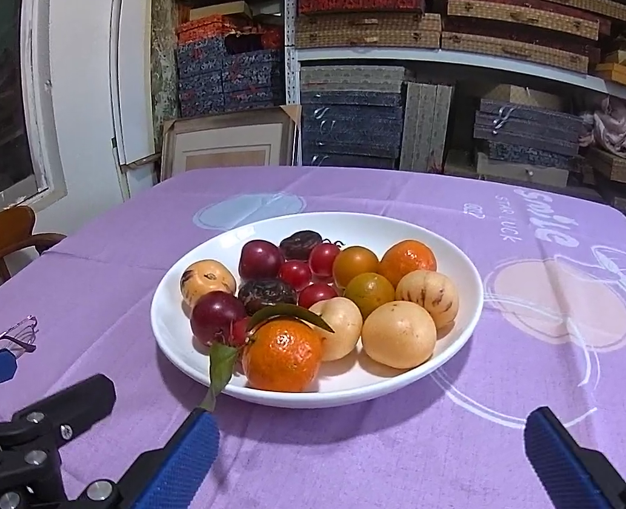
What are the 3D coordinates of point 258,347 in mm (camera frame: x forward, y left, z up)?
(194, 30, -49)

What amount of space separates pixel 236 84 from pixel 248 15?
436 millimetres

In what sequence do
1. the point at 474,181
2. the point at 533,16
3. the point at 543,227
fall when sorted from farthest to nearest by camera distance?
the point at 533,16
the point at 474,181
the point at 543,227

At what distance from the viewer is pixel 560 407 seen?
0.19 meters

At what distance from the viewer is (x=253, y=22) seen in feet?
5.43

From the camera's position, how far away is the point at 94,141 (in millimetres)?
1300

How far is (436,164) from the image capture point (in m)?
1.35

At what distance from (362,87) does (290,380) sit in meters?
1.34

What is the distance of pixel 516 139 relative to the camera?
115.2 centimetres

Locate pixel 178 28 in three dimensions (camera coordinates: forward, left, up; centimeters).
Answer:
(149.0, 68.8, 110.9)

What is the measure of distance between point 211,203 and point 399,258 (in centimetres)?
40.7

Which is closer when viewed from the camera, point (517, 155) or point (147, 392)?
point (147, 392)

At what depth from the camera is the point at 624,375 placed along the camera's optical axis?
20.1cm

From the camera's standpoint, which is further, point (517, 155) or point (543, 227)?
point (517, 155)

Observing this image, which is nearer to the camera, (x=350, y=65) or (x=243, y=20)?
(x=350, y=65)

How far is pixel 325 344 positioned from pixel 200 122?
150.1 centimetres

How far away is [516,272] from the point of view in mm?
346

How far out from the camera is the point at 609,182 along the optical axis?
1028mm

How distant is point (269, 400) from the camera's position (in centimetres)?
18.3

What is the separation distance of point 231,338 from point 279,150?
126.2 cm

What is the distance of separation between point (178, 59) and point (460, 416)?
1.87 m

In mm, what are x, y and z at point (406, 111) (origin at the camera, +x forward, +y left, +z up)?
(1303, -331, 546)

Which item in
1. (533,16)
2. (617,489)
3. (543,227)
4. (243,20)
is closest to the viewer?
(617,489)
